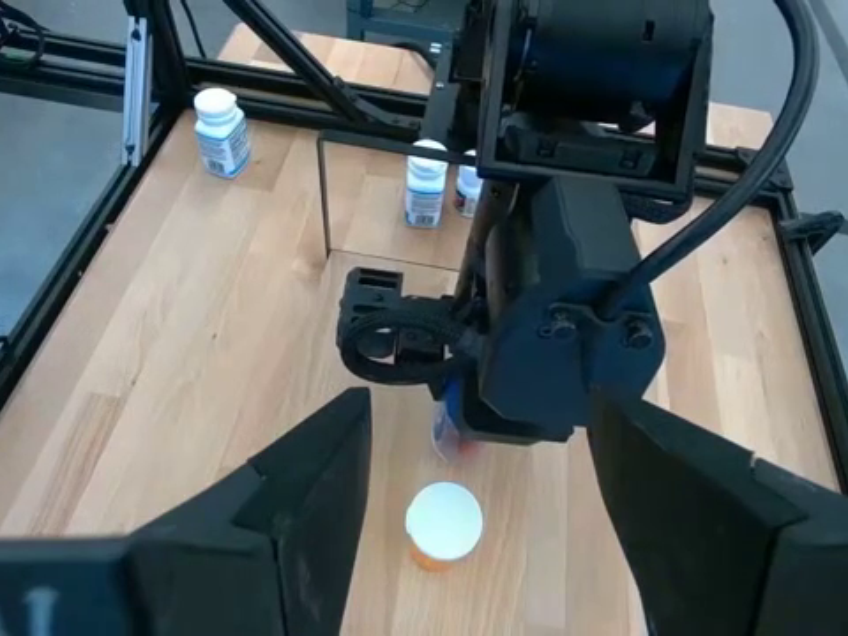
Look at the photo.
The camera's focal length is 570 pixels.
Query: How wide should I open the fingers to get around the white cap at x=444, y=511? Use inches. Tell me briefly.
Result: Maybe 1.8 inches.
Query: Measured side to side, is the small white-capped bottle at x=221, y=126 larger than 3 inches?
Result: No.
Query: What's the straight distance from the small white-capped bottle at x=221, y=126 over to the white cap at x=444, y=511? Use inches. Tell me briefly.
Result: Looks like 17.8 inches.
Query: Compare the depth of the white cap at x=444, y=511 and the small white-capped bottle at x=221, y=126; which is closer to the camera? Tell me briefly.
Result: The white cap is closer to the camera.
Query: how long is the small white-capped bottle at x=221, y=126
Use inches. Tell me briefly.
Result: That's around 3.6 inches.
